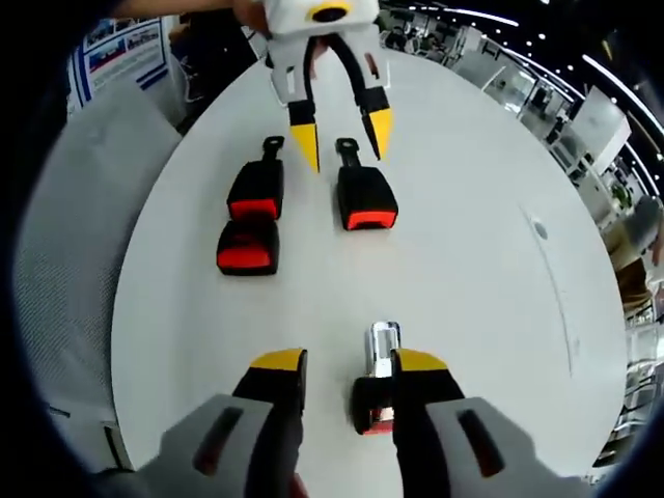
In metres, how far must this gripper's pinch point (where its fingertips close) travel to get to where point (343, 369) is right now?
0.036

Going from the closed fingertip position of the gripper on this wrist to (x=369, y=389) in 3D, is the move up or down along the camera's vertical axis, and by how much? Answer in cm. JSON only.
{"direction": "down", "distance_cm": 2.8}

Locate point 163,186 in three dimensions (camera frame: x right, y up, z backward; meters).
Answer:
(-0.240, 0.092, -0.217)

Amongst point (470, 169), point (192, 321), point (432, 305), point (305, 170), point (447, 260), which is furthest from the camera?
point (470, 169)

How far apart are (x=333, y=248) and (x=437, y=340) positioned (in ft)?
0.410

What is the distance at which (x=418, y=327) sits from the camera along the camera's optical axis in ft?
0.564

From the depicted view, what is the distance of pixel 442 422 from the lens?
0.162 ft

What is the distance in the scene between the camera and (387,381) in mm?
127

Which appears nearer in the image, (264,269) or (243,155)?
(264,269)

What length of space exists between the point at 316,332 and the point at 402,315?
0.236ft

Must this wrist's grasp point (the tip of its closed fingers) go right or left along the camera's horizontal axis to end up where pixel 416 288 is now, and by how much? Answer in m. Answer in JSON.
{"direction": "right", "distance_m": 0.065}

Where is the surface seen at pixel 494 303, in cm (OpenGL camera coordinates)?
(16.6, -5.3, -19.0)

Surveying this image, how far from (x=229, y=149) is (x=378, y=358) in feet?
1.016

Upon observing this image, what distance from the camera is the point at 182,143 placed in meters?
0.264

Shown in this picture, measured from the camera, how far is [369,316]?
0.567ft

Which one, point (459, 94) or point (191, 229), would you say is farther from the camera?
point (459, 94)

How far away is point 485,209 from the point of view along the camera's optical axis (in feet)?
0.843

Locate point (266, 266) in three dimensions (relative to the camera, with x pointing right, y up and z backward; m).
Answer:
(-0.058, -0.009, -0.165)

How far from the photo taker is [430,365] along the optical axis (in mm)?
86

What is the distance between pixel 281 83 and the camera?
0.135m

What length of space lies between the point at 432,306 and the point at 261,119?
36.6 centimetres

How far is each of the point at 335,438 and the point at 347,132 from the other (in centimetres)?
36.8

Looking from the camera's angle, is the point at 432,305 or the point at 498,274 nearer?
the point at 432,305

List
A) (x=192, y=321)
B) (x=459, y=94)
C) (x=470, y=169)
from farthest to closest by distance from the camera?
(x=459, y=94) > (x=470, y=169) > (x=192, y=321)

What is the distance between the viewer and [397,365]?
0.295 ft

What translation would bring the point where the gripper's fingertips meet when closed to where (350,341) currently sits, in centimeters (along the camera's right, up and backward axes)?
(0.4, -0.7, -3.6)

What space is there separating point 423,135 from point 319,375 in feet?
1.274
